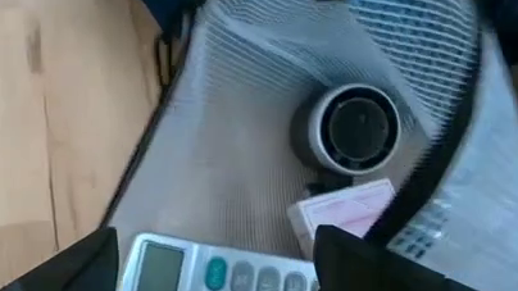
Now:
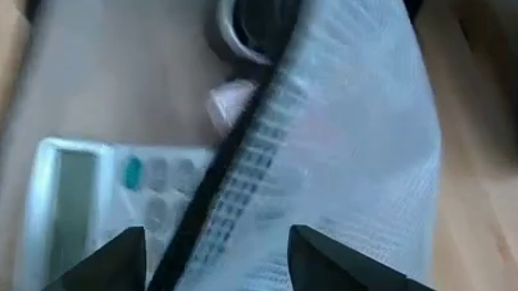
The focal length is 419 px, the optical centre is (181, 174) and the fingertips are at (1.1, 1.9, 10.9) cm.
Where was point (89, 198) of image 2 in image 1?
out of view
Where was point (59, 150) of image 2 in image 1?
[149, 244]
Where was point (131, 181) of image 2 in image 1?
[214, 282]
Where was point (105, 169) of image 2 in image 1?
[187, 266]
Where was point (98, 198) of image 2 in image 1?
out of view
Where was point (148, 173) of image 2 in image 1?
[230, 276]
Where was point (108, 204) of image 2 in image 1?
out of view
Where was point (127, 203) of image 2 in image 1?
out of view
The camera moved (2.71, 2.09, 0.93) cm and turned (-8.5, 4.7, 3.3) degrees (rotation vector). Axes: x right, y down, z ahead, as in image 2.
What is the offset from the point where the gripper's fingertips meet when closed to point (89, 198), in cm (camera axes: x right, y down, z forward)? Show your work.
Match in image 1: out of view, so can't triangulate
Depth by eye ~ 24.9 cm
Right of the camera = (x - centre x) * depth / focal length = (89 - 181) * 24.9 / 419 = -5.5 cm
Down from the camera = (y - centre y) * depth / focal length = (198 - 174) * 24.9 / 419 = 1.4 cm
From the fingertips = (right, down, depth) - fingertips = (-5.5, 1.4, 24.9) - (1.1, 1.9, 10.9) = (-6.6, -0.5, 14.0) cm
Is that point where the fingertips would close? no
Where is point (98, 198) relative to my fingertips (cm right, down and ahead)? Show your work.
Match in image 1: out of view, so can't triangulate
Depth by eye ~ 25.0 cm
Right of the camera = (x - centre x) * depth / focal length = (98 - 181) * 25.0 / 419 = -5.0 cm
Down from the camera = (y - centre y) * depth / focal length = (198 - 174) * 25.0 / 419 = 1.4 cm
From the fingertips = (right, down, depth) - fingertips = (-5.0, 1.4, 25.0) - (1.1, 1.9, 10.9) = (-6.1, -0.5, 14.1) cm
Is that point where the fingertips would close? no
